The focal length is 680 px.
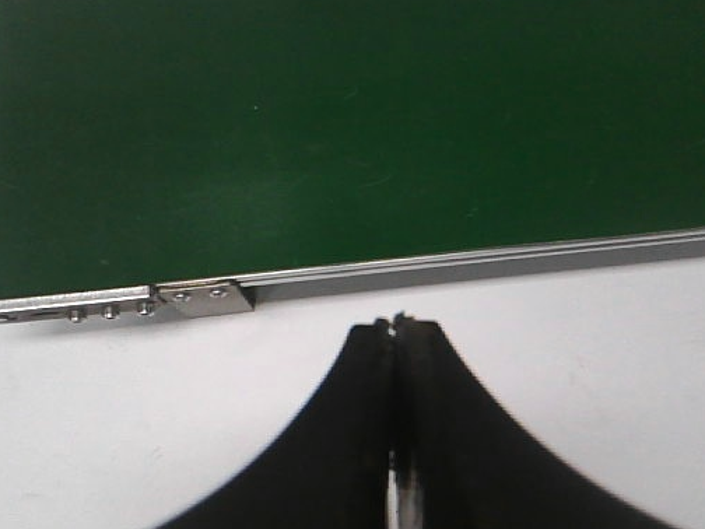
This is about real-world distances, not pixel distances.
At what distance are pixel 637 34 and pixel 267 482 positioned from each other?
1.088ft

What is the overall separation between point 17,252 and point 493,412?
27.6cm

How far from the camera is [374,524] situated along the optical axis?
79 mm

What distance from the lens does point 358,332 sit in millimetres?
117

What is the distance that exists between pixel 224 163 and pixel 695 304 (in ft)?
0.862

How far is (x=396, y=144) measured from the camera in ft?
1.047

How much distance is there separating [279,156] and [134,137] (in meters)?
0.066

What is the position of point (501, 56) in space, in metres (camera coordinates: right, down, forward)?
(0.073, -0.102, 0.329)

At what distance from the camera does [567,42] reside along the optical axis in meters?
0.331

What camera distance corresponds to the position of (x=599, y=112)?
1.057 ft

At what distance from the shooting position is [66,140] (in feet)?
1.048

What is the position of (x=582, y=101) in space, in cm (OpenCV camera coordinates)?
(11.2, -7.9, 32.4)

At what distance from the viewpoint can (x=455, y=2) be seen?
33.6 cm

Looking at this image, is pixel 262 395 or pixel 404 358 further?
pixel 262 395

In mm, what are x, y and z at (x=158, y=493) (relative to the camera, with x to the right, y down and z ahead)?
(-93, 110, 351)

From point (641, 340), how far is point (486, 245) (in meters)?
0.123

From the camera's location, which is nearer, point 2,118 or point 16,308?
point 16,308

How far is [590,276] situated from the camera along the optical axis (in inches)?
14.81

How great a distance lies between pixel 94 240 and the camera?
0.308m

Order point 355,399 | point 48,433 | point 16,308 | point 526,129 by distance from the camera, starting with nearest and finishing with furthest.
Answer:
point 355,399
point 16,308
point 526,129
point 48,433

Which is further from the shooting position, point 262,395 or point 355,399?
point 262,395

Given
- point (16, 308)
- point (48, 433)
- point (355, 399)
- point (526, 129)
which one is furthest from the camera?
point (48, 433)

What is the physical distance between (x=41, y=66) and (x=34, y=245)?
87 mm
